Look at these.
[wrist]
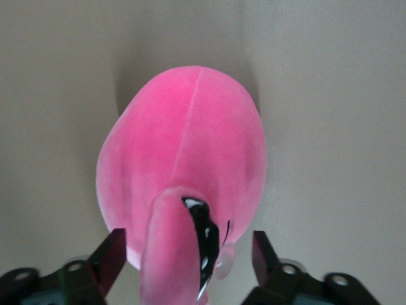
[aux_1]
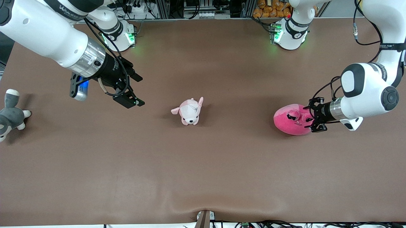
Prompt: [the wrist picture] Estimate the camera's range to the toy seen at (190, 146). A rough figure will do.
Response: 14 centimetres

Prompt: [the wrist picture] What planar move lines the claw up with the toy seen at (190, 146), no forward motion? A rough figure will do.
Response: right: 0 centimetres, then up: 7 centimetres

